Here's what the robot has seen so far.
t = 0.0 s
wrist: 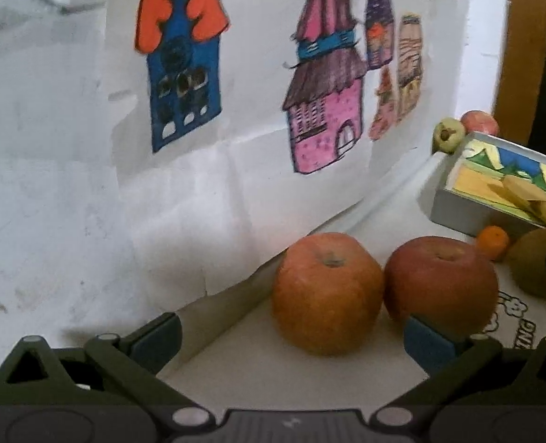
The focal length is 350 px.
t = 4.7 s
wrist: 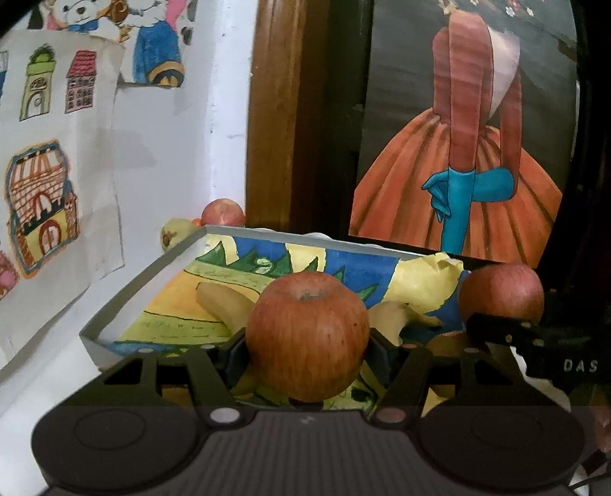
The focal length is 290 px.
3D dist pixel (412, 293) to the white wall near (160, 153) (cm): 36.1
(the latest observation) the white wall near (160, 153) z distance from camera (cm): 30.7
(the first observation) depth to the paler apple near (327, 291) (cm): 15.9
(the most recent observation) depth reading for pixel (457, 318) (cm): 26.7
